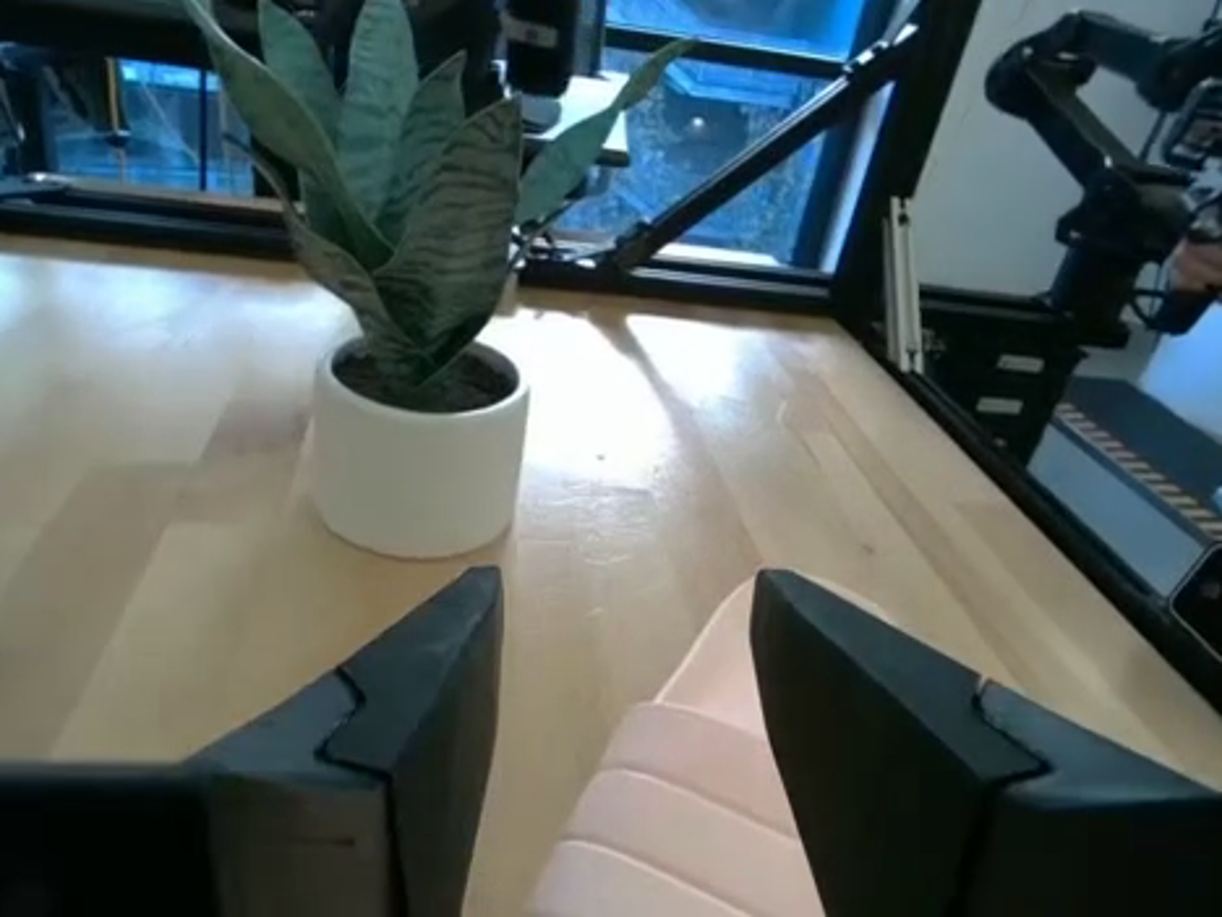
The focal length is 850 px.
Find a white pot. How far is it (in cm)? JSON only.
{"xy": [413, 471], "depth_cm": 36.4}
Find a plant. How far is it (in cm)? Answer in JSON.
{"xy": [395, 267], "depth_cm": 31.5}
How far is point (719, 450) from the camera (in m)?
0.52
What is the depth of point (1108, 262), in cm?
78.2
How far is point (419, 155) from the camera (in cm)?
31.3
